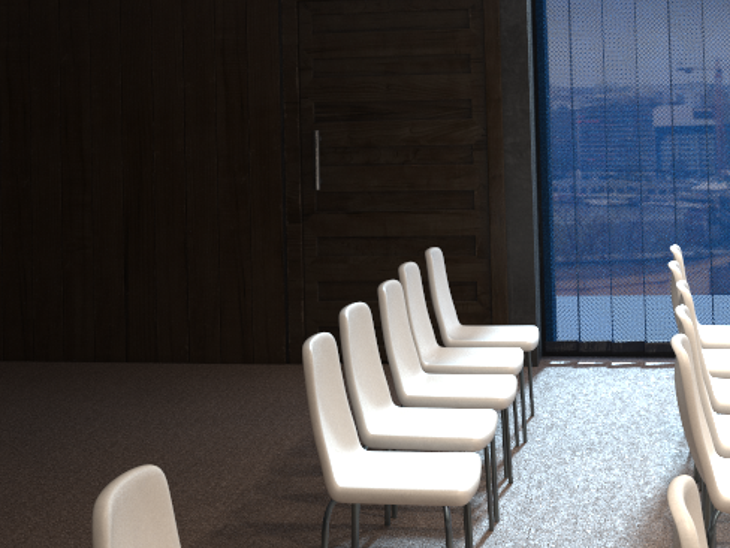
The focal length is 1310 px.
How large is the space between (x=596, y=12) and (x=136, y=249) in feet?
10.9

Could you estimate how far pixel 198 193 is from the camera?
28.0 ft

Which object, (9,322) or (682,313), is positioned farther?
(9,322)

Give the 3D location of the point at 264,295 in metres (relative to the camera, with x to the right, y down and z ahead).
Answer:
(-0.64, 0.13, 8.51)

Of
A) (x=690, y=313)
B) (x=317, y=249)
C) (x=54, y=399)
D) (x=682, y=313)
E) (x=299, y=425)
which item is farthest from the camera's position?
(x=317, y=249)

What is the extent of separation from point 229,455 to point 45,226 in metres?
2.95

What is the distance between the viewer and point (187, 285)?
8.64m

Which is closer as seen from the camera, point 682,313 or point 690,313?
point 682,313

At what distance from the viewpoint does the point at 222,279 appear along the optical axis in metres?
8.56

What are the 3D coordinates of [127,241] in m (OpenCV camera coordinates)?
(-1.54, -0.22, 8.67)

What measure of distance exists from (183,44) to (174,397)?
7.42 feet

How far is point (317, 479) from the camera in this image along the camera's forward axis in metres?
6.05

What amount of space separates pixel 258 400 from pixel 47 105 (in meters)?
2.57

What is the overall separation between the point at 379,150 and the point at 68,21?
225cm

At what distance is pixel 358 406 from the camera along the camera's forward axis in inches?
192

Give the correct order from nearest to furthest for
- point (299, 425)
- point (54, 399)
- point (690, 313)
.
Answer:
point (690, 313) → point (299, 425) → point (54, 399)

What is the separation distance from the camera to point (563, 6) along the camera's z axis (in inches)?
319

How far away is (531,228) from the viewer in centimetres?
811

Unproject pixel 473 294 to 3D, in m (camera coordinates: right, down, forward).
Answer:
(0.68, 0.12, 8.28)

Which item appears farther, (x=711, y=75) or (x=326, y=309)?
(x=326, y=309)

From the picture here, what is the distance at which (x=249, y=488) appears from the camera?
5962 mm

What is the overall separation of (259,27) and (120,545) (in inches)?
228

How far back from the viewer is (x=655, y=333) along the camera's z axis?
27.0 ft
